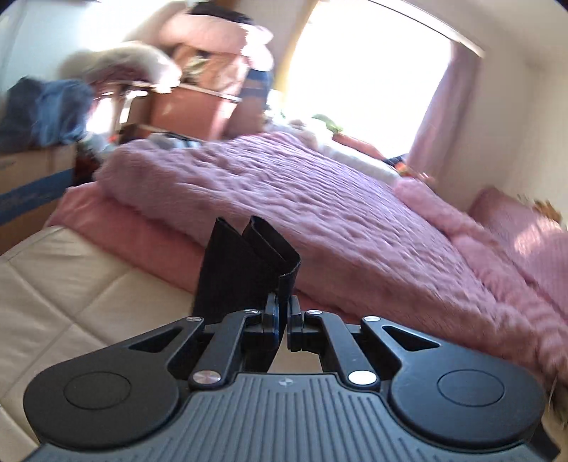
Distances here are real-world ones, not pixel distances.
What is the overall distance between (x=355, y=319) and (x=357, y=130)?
2161 millimetres

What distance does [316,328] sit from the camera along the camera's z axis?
10.1 cm

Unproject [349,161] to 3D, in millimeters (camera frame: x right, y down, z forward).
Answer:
(528, -611, 2018)

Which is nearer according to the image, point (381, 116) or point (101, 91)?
point (101, 91)

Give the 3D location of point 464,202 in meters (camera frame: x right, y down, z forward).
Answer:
(1.678, -0.328, 2.024)

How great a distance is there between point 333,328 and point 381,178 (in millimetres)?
2146

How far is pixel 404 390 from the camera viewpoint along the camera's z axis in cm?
5.2

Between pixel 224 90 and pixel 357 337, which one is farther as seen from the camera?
pixel 224 90

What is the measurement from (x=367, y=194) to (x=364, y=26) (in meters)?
1.678

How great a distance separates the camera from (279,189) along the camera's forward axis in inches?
29.43

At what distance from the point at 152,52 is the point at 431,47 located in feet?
7.412

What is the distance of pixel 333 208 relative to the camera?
0.775 meters

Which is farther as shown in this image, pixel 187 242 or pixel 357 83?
pixel 357 83

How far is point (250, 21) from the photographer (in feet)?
4.197

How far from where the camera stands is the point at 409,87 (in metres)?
1.901

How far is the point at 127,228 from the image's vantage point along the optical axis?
41.6 cm

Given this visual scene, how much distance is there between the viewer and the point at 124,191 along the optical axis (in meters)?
0.427

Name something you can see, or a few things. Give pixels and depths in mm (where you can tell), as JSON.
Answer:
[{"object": "pants", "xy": [245, 270]}, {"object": "pink curtain", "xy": [447, 103], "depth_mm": 1716}]
